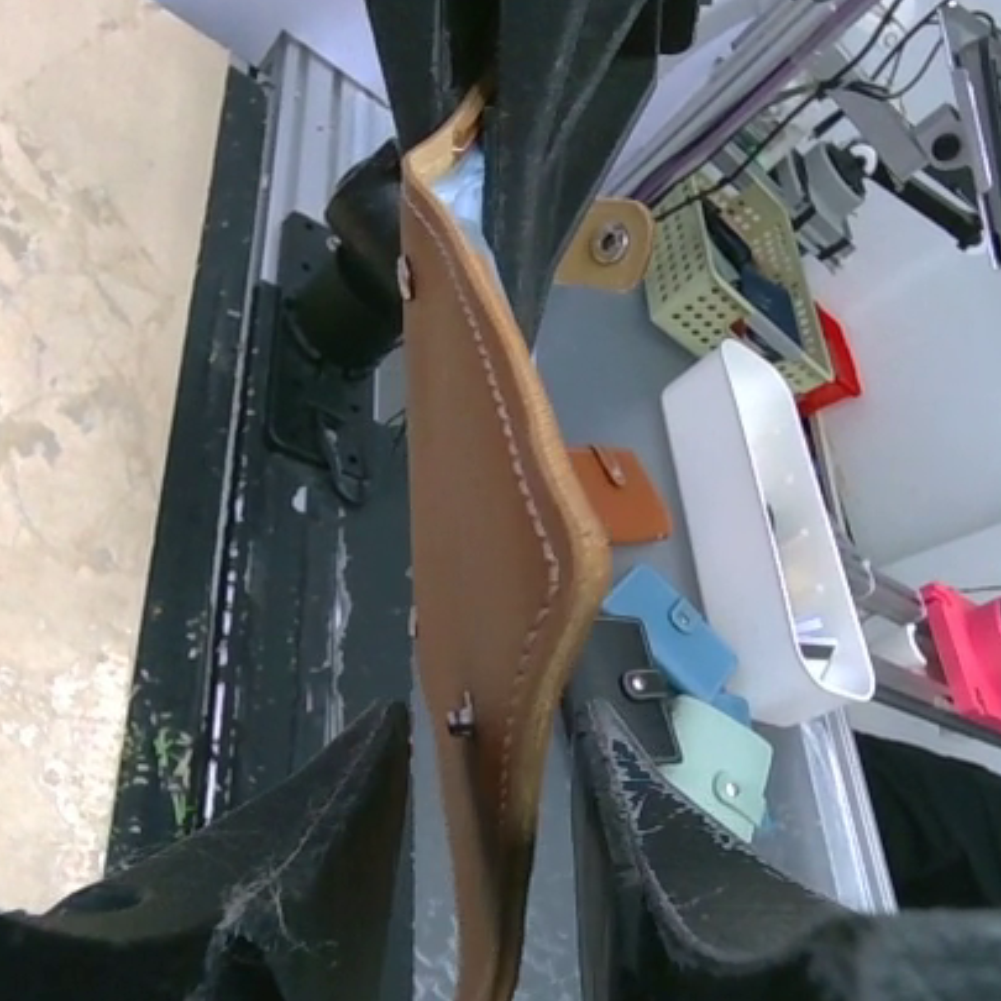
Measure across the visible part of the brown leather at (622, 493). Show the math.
True size ~ 8.4 cm
Edge pixels: (598, 445), (646, 542)
Size in pixels = sqrt((646 - 598)**2 + (542 - 445)**2) = 108 px
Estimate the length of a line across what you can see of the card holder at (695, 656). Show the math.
True size ~ 10.7 cm
Edge pixels: (621, 579), (722, 687)
Size in pixels = sqrt((722 - 621)**2 + (687 - 579)**2) = 148 px
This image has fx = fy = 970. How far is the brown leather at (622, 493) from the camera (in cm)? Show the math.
Distance = focal length * true size / size in pixels = 970 * 8.4 / 108 = 75.4 cm
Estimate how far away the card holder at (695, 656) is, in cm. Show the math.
Distance = focal length * true size / size in pixels = 970 * 10.7 / 148 = 70.1 cm
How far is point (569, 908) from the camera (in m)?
0.545
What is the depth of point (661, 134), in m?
0.823
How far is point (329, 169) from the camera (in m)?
0.708
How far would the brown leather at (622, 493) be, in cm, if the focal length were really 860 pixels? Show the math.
Distance = focal length * true size / size in pixels = 860 * 8.4 / 108 = 66.9 cm
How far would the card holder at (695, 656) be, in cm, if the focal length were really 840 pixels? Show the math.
Distance = focal length * true size / size in pixels = 840 * 10.7 / 148 = 60.7 cm
